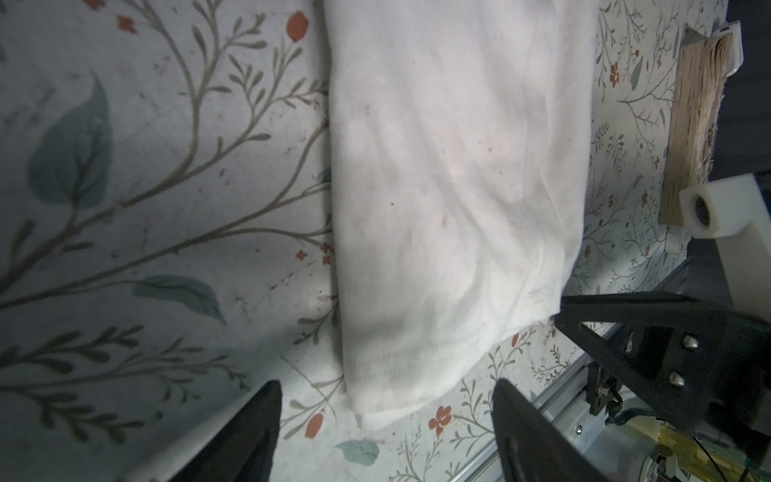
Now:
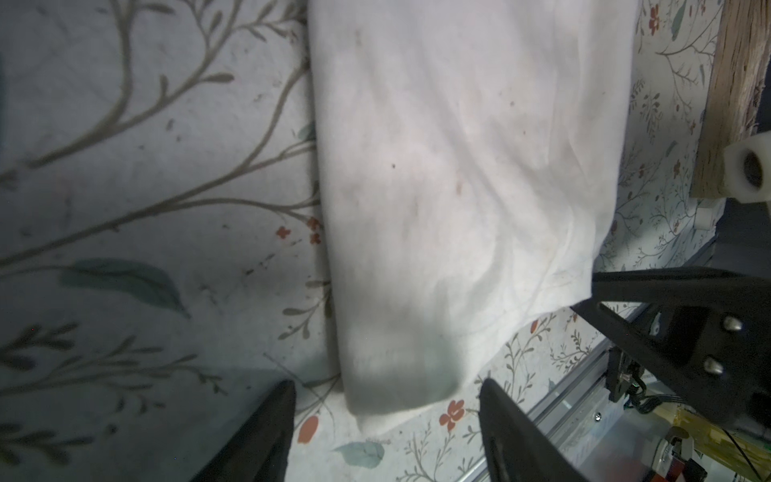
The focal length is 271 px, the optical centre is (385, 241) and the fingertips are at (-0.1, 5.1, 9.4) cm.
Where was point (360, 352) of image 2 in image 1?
[361, 356]
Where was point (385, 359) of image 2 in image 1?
[382, 363]
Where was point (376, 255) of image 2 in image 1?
[376, 275]
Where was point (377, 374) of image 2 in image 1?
[375, 376]
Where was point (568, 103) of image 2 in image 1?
[538, 147]
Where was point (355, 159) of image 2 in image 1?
[362, 199]
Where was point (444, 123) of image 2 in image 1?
[433, 168]
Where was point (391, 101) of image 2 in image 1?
[391, 155]
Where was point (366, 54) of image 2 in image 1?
[372, 121]
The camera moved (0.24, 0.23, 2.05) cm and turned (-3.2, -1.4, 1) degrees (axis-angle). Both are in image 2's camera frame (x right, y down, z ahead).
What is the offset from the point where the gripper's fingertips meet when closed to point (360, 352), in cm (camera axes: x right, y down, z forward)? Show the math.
In image 1: (361, 356)
Lens distortion: small, but non-square pixels can throw off triangulation
Estimated depth ≈ 9.6 cm
Right of the camera ≈ -0.9 cm
Down from the camera ≈ 3.7 cm
Offset = (right, down, depth) - fingertips = (-0.9, 3.7, 9.6) - (-0.1, 5.1, 9.4) = (-0.8, -1.4, 0.2) cm
Between the fingers? maybe
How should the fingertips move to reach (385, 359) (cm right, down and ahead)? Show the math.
In image 1: (382, 363)
Lens distortion: small, but non-square pixels can throw off triangulation
Estimated depth ≈ 9.8 cm
Right of the camera ≈ 0.0 cm
Down from the camera ≈ 4.0 cm
Offset = (right, down, depth) - fingertips = (0.0, 4.0, 9.8) - (-0.1, 5.1, 9.4) = (0.1, -1.1, 0.4) cm
Between the fingers? maybe
